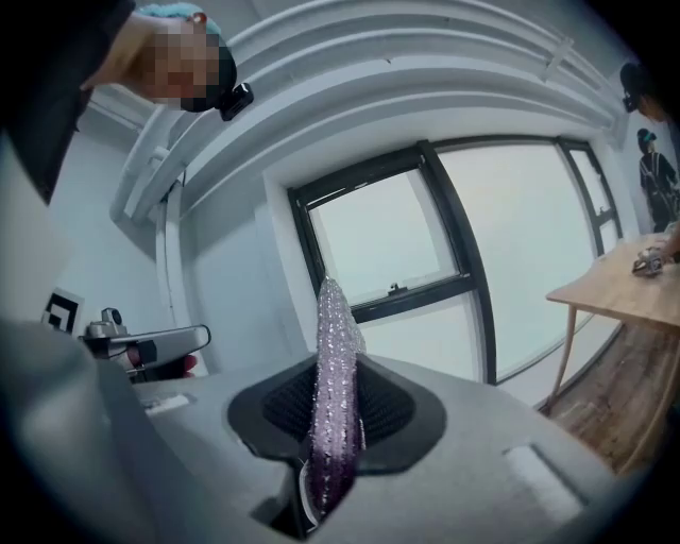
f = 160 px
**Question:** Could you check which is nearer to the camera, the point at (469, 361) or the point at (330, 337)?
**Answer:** The point at (330, 337).

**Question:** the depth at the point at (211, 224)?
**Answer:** About 0.799 meters.

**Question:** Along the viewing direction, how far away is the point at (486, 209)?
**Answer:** About 0.746 meters.

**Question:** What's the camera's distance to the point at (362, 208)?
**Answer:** About 0.941 meters.

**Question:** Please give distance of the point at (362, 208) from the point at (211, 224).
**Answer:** About 0.939 meters.

